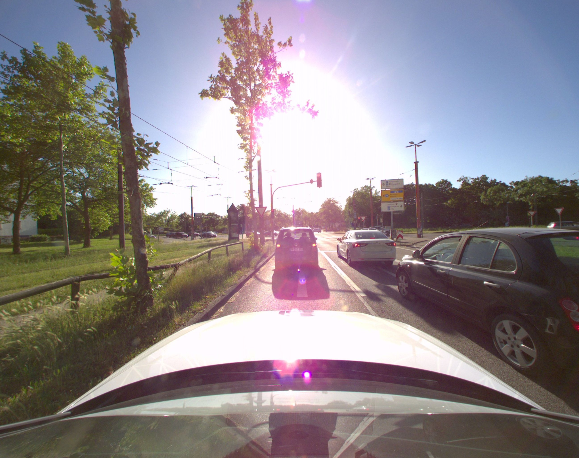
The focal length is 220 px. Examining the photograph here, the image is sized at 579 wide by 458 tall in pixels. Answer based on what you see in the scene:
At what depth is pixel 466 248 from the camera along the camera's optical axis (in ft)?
10.7

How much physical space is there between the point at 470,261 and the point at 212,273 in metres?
6.18

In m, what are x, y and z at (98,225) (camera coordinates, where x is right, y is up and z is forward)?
(-29.03, 0.28, 32.29)

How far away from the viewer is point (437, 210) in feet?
196

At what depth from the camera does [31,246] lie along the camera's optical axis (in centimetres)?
2881

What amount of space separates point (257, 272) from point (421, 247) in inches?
205

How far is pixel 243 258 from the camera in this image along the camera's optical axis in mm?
9509

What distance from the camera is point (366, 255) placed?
8121 mm

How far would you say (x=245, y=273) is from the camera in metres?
6.88

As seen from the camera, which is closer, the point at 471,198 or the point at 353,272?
the point at 353,272

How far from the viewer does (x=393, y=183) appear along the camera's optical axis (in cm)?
2207

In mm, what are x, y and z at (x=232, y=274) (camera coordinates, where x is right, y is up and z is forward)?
(-1751, -1328, 6215)

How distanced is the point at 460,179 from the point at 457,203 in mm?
7477

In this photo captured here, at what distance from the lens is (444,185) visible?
65.1m

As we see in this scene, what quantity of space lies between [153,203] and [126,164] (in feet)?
102

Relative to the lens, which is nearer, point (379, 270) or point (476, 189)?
point (379, 270)

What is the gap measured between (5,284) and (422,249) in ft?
36.4

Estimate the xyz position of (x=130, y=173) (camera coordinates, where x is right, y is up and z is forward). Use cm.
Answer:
(-272, 89, 361)

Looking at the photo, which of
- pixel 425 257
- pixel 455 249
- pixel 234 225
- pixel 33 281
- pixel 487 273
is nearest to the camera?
pixel 487 273

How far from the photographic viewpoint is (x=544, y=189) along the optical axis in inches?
1192

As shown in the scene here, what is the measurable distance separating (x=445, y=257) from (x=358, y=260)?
4836 mm

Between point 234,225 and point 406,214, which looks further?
point 406,214

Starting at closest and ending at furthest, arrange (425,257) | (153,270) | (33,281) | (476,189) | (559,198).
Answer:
1. (153,270)
2. (425,257)
3. (33,281)
4. (559,198)
5. (476,189)
